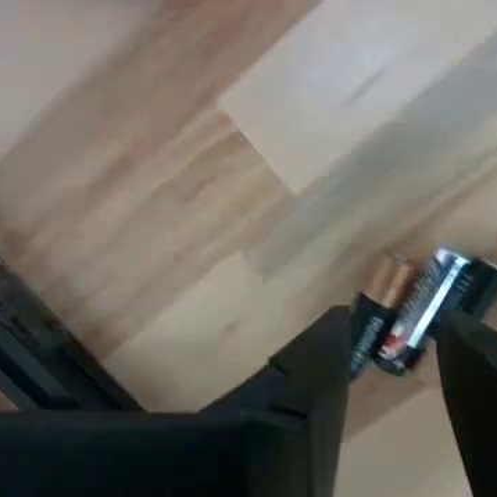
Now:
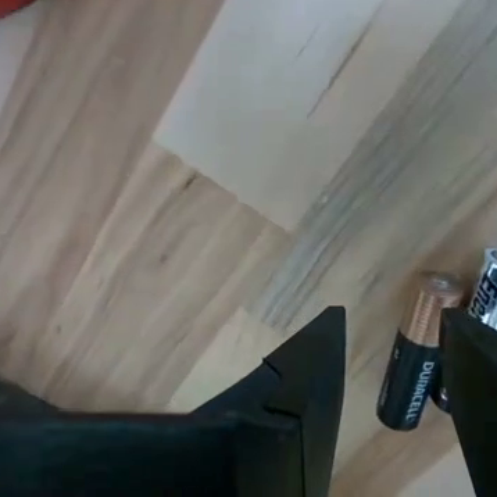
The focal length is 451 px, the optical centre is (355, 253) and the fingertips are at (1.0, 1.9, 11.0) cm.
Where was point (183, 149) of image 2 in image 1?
[237, 114]
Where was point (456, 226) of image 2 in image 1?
[419, 221]
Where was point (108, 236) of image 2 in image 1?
[152, 166]
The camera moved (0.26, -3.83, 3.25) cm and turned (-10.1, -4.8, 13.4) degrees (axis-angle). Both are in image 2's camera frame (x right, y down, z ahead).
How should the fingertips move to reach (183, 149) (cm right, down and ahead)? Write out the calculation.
In image 1: (237, 114)
Lens distortion: small
Corrected for the turn = (237, 114) rotated by (10.1, 4.8, -13.4) degrees = (230, 55)
Parallax in y = 55 - 149 = -94 px
Pixels from centre = 55 - 253 = -198 px
Depth = (focal length · move down - pixels from centre · move ahead) / parallax = (451 · (-3.83) - (-198) · 3.25) / (-94) = (-1727.33 - (-643.5)) / (-94) = -1083.83 / (-94) = 11.5 cm
Right of the camera = (x - centre x) · depth / focal length = (183 - 355) · 11.5 / 451 = -4.4 cm
Down from the camera = (y - centre y) · depth / focal length = (149 - 253) · 11.5 / 451 = -2.7 cm
From the fingertips = (right, down, depth) - fingertips = (-4.4, -2.7, 11.5) - (1.0, 1.9, 11.0) = (-5.4, -4.6, 0.5) cm
If I closed now, would that point be between the fingertips? no
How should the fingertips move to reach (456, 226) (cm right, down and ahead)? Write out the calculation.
In image 1: (419, 221)
Lens distortion: small
Corrected for the turn = (419, 221) rotated by (10.1, 4.8, -13.4) degrees = (441, 119)
Parallax in y = 119 - 226 = -107 px
Pixels from centre = 119 - 253 = -134 px
Depth = (focal length · move down - pixels from centre · move ahead) / parallax = (451 · (-3.83) - (-134) · 3.25) / (-107) = (-1727.33 - (-435.5)) / (-107) = -1291.83 / (-107) = 12.1 cm
Right of the camera = (x - centre x) · depth / focal length = (456 - 355) · 12.1 / 451 = 2.7 cm
Down from the camera = (y - centre y) · depth / focal length = (226 - 253) · 12.1 / 451 = -0.7 cm
From the fingertips = (right, down, depth) - fingertips = (2.7, -0.7, 12.1) - (1.0, 1.9, 11.0) = (1.7, -2.6, 1.1) cm
If I closed now, would that point be between the fingertips? no
